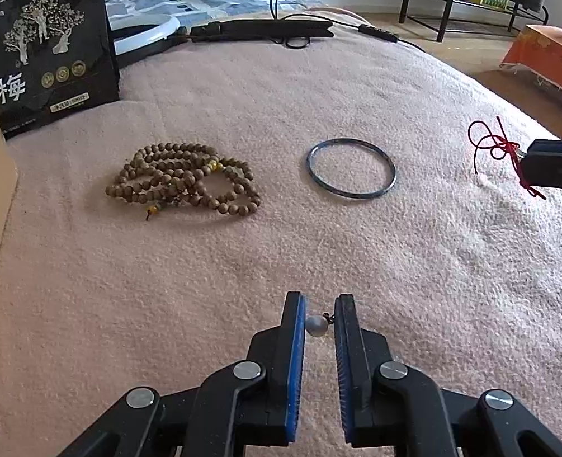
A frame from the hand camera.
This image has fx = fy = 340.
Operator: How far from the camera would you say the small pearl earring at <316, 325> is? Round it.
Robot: about 17 cm
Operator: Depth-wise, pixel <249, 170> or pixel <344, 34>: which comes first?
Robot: pixel <249, 170>
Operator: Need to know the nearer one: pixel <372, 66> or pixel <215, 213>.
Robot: pixel <215, 213>
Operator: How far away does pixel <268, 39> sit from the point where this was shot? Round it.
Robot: about 45 cm
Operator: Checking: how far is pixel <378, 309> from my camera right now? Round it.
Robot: about 18 cm
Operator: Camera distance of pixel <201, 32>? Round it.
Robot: about 43 cm
